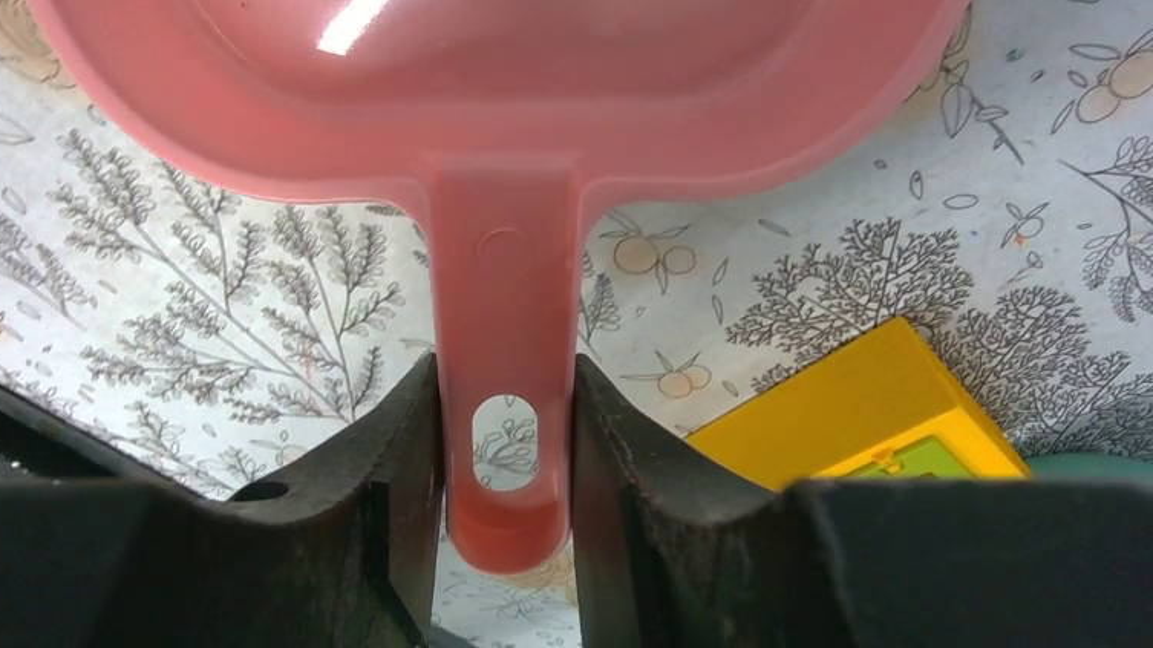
1. Reading the picture as a north-up map, is the dustpan handle further north than the pink dustpan?
no
2. Reading the picture as a north-up map, is the dustpan handle further south than the pink dustpan?
yes
